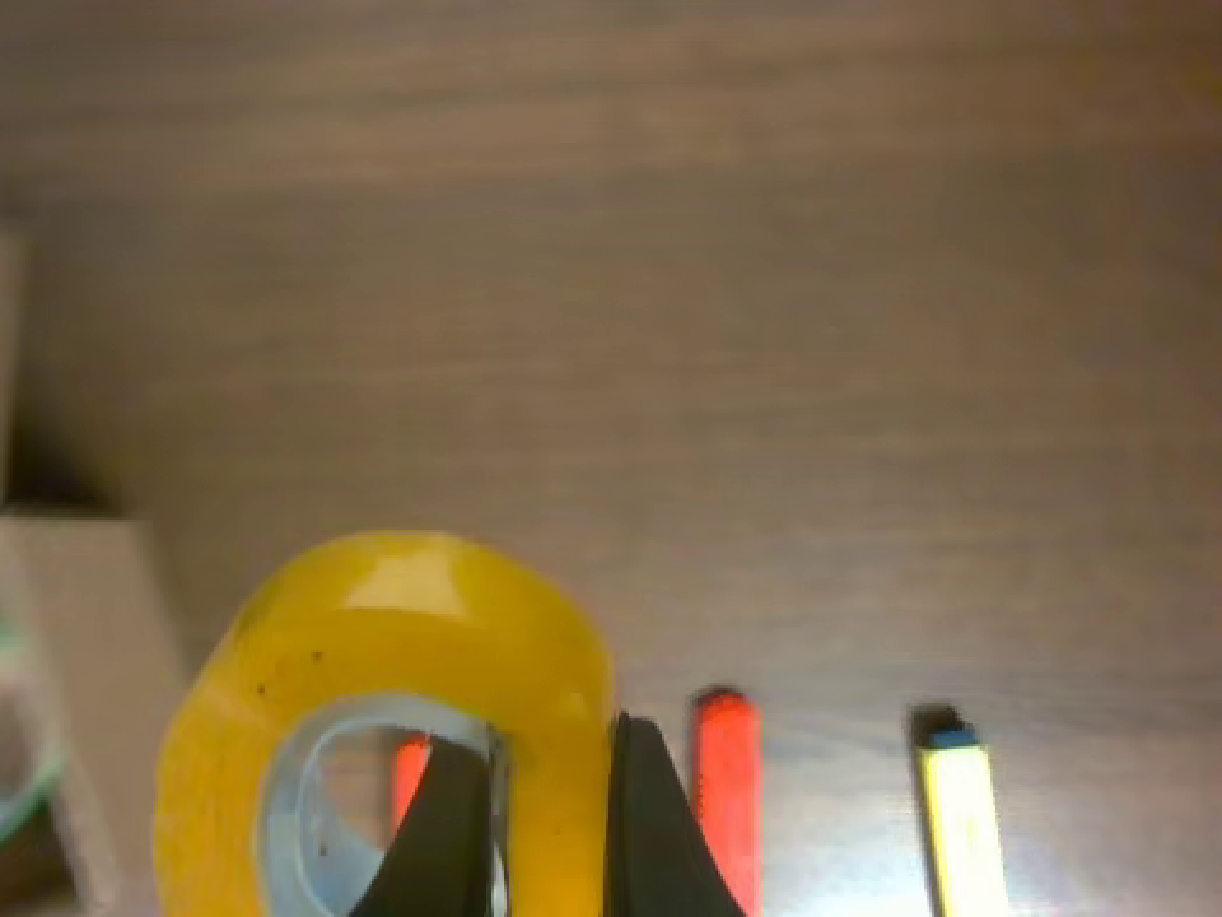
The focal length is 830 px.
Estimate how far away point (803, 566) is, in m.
0.37
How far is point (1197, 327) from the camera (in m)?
0.38
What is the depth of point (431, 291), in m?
0.38
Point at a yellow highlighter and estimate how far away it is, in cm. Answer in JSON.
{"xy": [953, 760], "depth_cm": 34.9}
